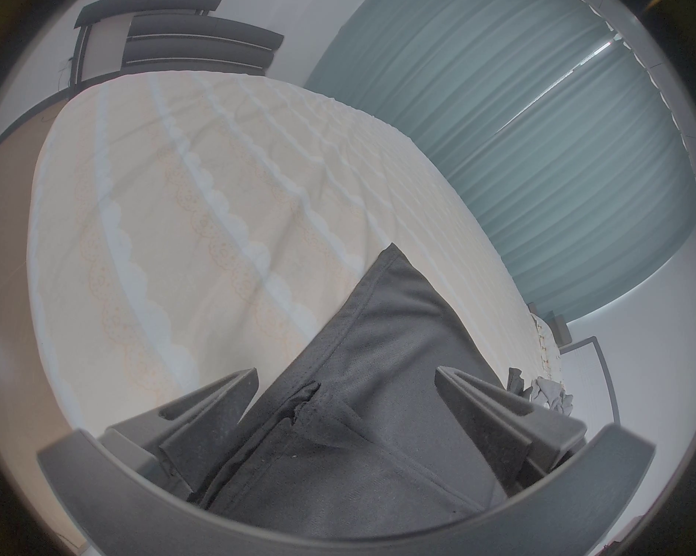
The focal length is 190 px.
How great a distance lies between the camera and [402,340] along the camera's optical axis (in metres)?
0.171

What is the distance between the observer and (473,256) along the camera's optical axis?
50.5 cm

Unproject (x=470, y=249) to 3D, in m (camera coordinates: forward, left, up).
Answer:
(0.520, -0.368, 0.086)

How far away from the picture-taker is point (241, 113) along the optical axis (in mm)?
188

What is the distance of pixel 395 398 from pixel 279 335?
0.345 ft

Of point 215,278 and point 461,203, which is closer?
point 215,278

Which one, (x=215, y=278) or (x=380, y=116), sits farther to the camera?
(x=380, y=116)

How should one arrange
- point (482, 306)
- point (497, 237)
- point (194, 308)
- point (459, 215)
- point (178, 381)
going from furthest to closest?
1. point (497, 237)
2. point (459, 215)
3. point (482, 306)
4. point (194, 308)
5. point (178, 381)

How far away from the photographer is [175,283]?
0.291 ft

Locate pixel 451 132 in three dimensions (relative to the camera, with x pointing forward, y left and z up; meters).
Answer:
(1.077, -0.751, 1.041)

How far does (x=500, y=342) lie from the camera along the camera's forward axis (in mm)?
362

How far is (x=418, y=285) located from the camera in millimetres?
223

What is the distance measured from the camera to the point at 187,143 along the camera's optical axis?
12.5 cm

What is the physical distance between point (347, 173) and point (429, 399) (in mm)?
304

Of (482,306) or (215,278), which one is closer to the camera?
(215,278)

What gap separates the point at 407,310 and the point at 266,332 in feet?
0.456

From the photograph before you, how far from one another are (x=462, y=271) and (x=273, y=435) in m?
0.423

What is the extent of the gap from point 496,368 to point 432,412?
248mm

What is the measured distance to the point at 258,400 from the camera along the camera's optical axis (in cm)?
9.1

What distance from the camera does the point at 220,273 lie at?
10.8cm

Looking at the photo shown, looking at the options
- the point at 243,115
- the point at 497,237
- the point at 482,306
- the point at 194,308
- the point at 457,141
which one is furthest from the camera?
the point at 497,237

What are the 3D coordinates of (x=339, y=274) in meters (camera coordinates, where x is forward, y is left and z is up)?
(0.168, 0.007, 0.003)
